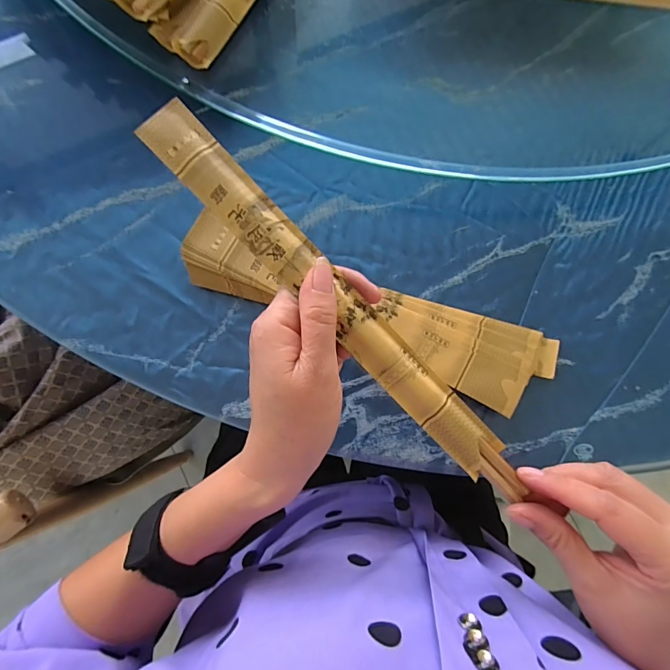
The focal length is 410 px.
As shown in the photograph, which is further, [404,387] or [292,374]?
[404,387]

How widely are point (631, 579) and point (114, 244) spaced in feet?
1.266

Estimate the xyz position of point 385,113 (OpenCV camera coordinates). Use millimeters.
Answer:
(42, -185, 343)

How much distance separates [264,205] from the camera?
0.224m

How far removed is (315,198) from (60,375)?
378mm

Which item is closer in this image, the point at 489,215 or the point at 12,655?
the point at 12,655

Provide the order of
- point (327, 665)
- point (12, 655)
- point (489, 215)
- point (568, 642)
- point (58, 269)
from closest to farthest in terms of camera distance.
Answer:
point (327, 665) < point (568, 642) < point (12, 655) < point (58, 269) < point (489, 215)

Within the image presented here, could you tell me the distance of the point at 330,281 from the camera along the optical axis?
21.8 centimetres

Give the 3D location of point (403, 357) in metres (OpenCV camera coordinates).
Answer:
(0.038, 0.012, 0.229)

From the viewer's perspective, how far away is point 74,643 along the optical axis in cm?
24.0

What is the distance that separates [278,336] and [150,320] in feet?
0.464

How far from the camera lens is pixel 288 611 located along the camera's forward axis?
0.215 meters

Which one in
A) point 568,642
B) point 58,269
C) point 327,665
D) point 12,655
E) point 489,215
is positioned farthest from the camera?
point 489,215

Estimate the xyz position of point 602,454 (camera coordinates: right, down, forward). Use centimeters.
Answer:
(20.0, 9.0, 30.8)

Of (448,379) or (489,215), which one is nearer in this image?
(448,379)

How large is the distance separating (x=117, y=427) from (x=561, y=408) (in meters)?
0.496

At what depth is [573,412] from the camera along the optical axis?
1.019ft

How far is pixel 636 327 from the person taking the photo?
32.4cm

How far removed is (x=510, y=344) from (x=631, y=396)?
105 millimetres

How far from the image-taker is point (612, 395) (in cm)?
31.3

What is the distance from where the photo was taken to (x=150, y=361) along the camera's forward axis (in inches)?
11.84

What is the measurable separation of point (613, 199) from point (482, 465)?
265 millimetres

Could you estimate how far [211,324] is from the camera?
30.7cm
